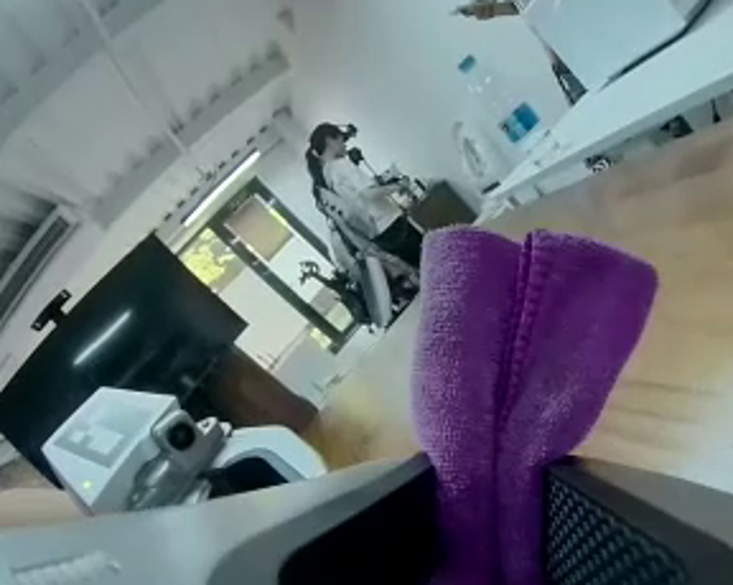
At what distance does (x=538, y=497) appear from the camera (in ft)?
0.297

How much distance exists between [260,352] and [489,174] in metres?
3.622

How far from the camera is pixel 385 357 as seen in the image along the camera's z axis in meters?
0.690

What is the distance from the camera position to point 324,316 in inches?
203.63

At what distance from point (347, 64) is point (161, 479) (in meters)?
3.604

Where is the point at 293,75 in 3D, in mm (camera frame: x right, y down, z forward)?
(-913, -2367, 4092)

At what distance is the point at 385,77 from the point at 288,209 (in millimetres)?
2467

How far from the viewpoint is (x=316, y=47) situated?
3.327 metres

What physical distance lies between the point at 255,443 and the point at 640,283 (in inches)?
10.29

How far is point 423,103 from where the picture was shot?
2751 mm

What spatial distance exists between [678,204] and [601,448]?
213mm

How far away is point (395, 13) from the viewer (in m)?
2.269

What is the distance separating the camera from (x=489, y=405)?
9.9 centimetres

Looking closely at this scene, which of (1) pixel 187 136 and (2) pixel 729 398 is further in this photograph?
(1) pixel 187 136

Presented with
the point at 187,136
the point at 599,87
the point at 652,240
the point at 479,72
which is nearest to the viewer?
the point at 652,240

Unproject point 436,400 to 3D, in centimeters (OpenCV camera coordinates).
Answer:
(1.8, 3.0, 10.4)

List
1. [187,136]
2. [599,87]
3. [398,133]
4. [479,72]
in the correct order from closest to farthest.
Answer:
[479,72] → [599,87] → [398,133] → [187,136]

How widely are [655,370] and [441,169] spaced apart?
3319 mm

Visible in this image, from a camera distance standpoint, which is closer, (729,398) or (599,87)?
(729,398)

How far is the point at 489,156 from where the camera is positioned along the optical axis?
257.4cm

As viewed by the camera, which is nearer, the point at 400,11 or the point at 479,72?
the point at 479,72

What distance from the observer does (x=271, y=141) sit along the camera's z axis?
496.1 cm

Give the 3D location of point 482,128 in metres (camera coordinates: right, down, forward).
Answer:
(0.748, -1.145, 2.445)
